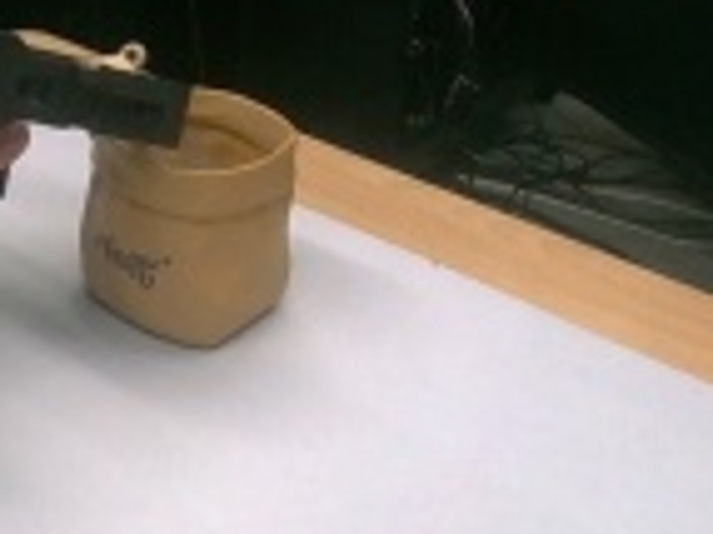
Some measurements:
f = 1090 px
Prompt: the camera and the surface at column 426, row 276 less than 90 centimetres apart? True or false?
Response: true

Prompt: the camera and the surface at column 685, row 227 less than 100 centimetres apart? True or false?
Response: false

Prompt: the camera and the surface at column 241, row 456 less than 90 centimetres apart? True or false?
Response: true

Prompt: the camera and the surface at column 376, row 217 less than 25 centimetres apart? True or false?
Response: false

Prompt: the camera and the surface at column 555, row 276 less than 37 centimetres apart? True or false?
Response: false

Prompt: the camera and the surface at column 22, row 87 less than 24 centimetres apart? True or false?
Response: false

